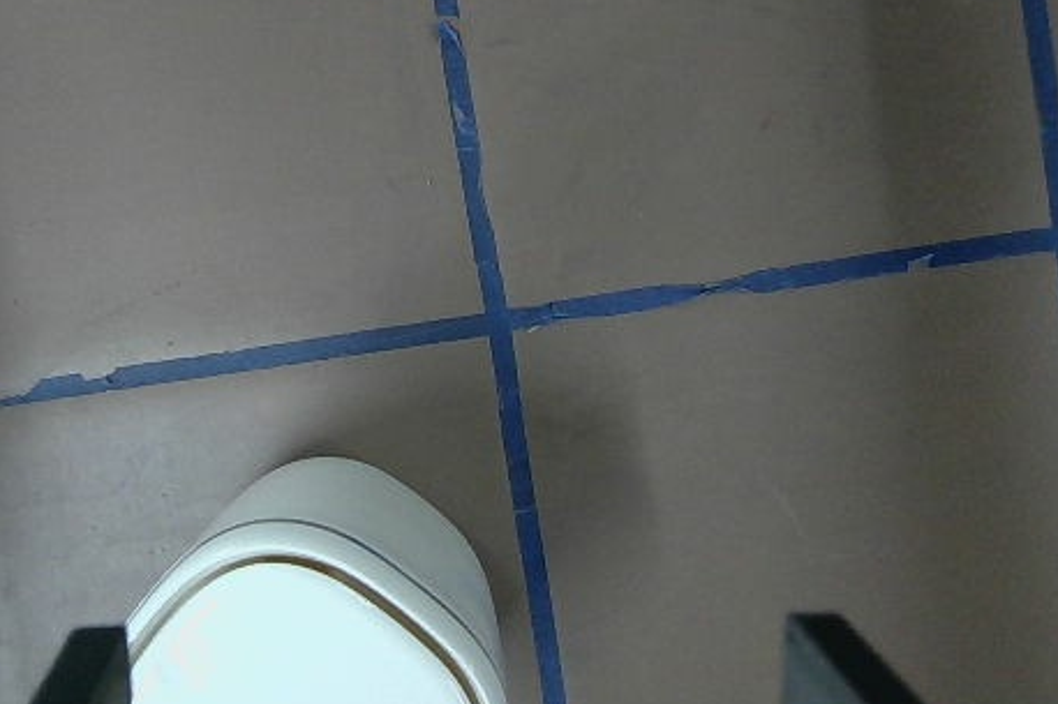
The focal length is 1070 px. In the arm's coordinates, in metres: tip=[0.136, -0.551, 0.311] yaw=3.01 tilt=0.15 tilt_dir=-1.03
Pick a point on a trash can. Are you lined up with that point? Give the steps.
Trash can: pixel (308, 677)
Going straight down, the gripper lands at: (466, 392)
Error right in the image ~ -0.051 m
Error up in the image ~ -0.074 m
Image right, in the arm's axes = (cos(yaw), sin(yaw)) = (cos(3.01), sin(3.01)) = (-0.991, 0.131)
Image up, in the arm's axes = (-sin(yaw), cos(yaw)) = (-0.131, -0.991)
Move = error right * image right + error up * image up = -0.051 * (-0.991, 0.131) + (-0.074) * (-0.131, -0.991) = (0.060, 0.067) m
Target = tip + move = (0.136, -0.551) + (0.060, 0.067) = (0.196, -0.484) m
Distance to move = sqrt(0.060**2 + 0.067**2) = 0.090 m
Lined up (within 0.02 m)? 0.090 >= 0.02, so no
